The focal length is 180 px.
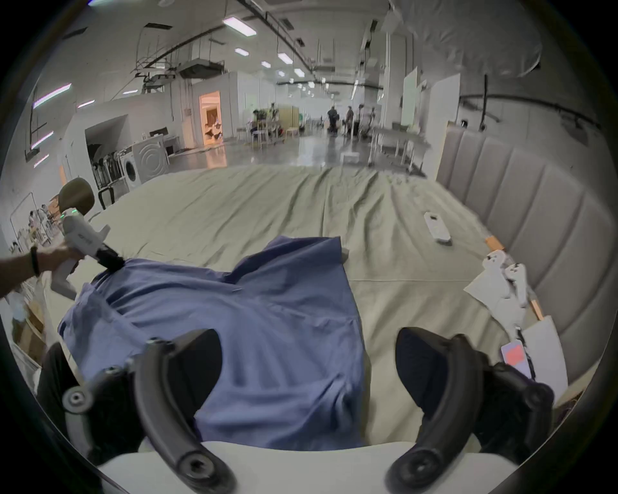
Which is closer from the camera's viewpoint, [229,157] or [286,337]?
[286,337]

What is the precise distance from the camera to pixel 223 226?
446 millimetres

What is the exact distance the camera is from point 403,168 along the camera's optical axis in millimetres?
2999

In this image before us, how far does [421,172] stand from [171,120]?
8.638m

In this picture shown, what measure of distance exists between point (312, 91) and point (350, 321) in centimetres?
794.8

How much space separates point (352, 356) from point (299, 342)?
72 millimetres

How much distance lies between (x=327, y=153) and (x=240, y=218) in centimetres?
398.0

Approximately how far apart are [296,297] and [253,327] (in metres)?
0.083

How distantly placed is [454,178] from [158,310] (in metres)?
1.130

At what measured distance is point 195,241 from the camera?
394 mm

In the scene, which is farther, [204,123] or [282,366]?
[204,123]

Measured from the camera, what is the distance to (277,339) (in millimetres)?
230

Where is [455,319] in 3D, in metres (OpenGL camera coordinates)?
(0.253, -0.126, -0.233)

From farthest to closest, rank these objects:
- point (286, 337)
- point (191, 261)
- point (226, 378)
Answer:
point (191, 261), point (286, 337), point (226, 378)

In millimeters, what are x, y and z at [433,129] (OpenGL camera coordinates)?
(2043, 1945, -2133)

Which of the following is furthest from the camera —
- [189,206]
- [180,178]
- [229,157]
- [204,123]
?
[204,123]

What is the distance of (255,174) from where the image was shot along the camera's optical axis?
798 mm

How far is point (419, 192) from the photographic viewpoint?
2.199ft

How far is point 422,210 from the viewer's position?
535 millimetres

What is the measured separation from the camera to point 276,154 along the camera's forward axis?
3.726 metres

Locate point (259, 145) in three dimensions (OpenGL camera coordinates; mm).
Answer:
(-1472, 2991, -4720)

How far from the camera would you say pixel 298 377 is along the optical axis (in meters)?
0.181
